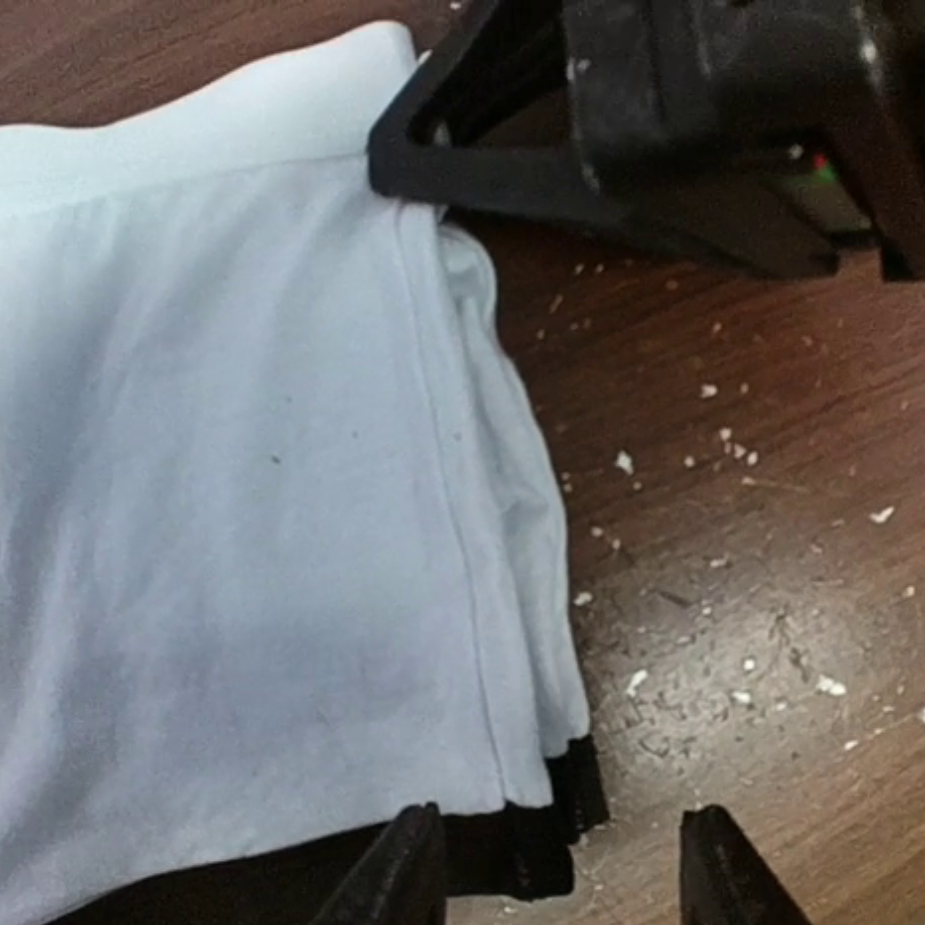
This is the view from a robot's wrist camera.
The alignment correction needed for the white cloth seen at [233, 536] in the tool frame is 65 millimetres left and 28 millimetres up.
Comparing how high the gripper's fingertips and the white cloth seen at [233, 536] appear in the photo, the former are lower.
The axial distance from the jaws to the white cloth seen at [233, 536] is 43 millimetres.
